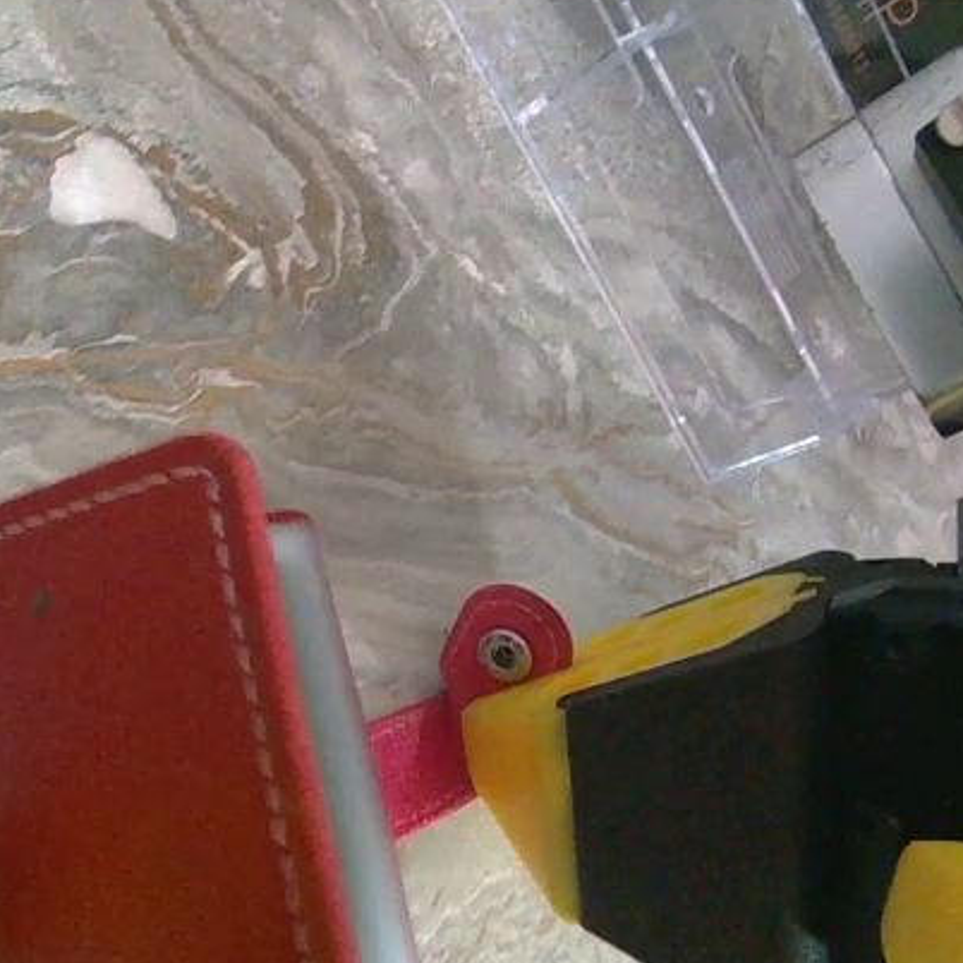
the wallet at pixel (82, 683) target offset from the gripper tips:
Left: 3.3 cm, up: 2.1 cm and forward: 0.6 cm.
